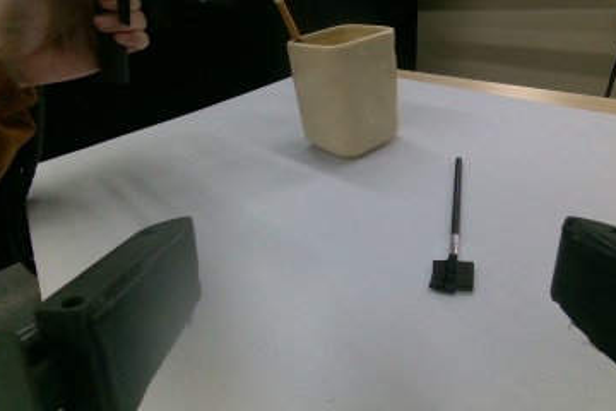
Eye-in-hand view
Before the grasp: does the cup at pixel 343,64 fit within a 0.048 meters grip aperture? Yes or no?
no
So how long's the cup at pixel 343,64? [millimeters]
138 millimeters
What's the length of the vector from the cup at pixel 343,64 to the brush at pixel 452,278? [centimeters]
20.0 centimeters
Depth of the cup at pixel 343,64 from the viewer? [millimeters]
316 millimeters
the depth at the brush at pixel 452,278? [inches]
8.7 inches
